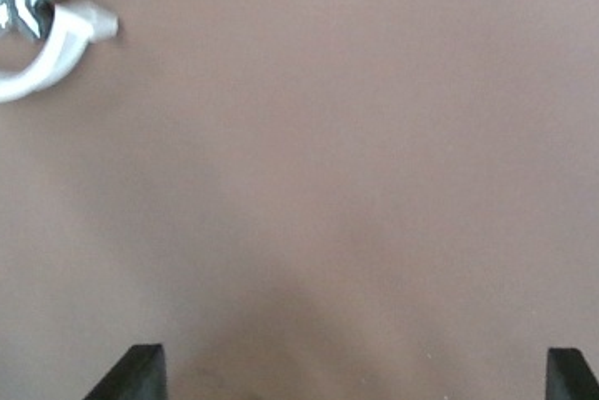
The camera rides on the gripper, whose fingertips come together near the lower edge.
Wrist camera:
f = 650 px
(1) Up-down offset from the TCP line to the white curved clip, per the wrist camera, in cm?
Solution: up 11.0
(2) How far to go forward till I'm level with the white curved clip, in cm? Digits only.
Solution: 22.1
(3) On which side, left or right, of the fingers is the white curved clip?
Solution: left
